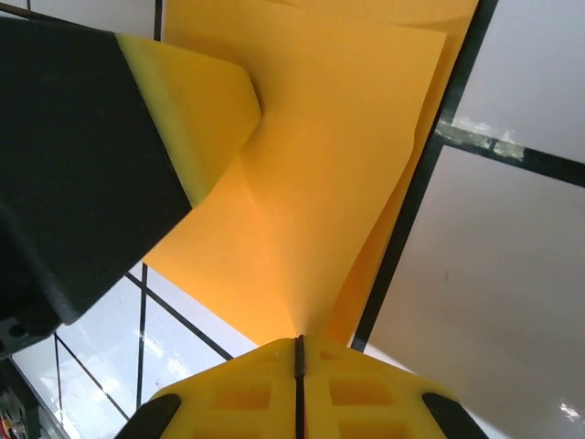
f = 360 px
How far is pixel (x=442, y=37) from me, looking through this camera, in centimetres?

7.2

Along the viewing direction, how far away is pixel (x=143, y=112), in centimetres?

7.0

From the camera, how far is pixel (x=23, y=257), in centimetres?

6.4

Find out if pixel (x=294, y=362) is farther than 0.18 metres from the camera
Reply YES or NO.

NO

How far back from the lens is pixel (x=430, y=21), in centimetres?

7.3

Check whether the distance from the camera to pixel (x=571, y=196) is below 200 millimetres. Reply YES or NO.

YES

